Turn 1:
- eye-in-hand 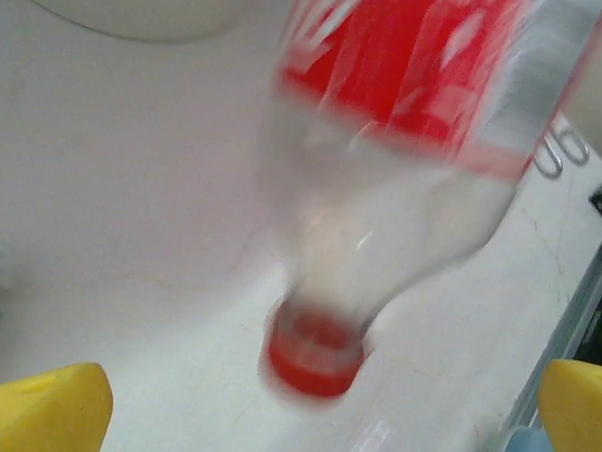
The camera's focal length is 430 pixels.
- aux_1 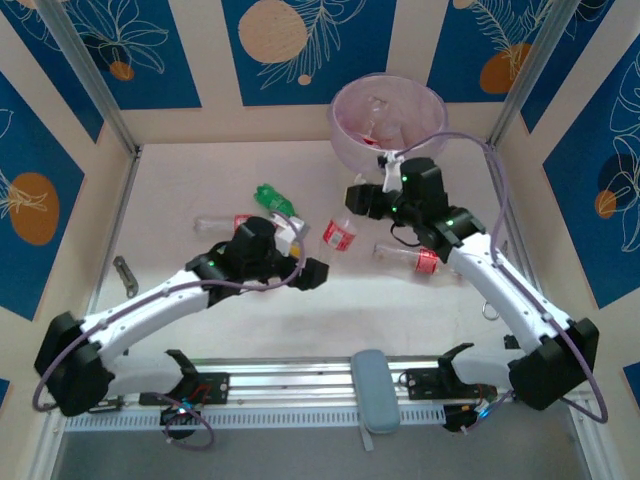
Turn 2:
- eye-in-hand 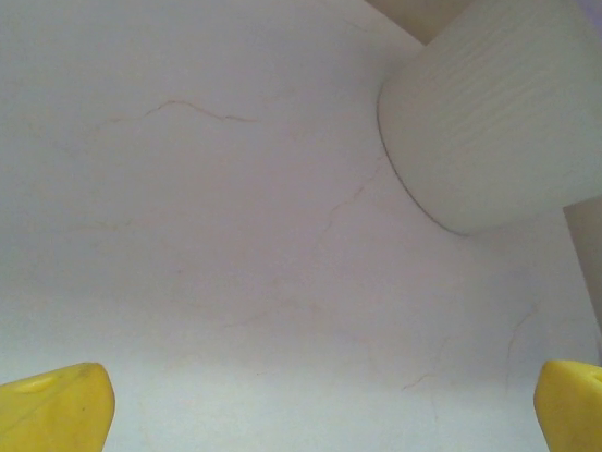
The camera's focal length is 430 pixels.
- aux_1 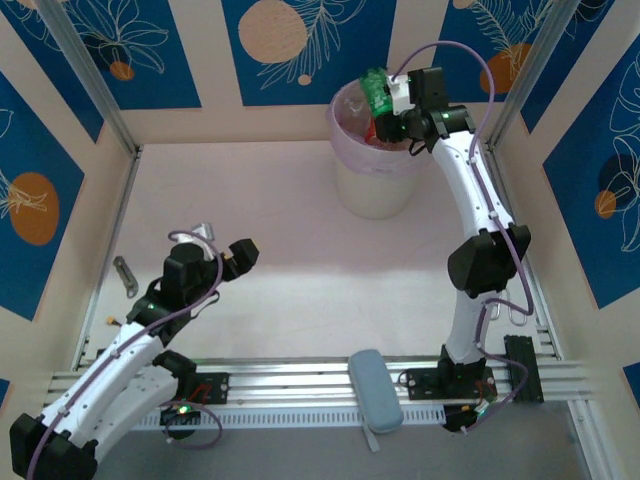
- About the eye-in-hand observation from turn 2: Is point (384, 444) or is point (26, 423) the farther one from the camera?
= point (384, 444)
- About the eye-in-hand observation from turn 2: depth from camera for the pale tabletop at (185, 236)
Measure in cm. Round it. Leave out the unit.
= 28
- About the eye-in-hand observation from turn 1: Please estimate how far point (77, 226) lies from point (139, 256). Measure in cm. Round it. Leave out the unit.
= 4
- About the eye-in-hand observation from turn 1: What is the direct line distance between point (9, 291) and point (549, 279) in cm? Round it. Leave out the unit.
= 43
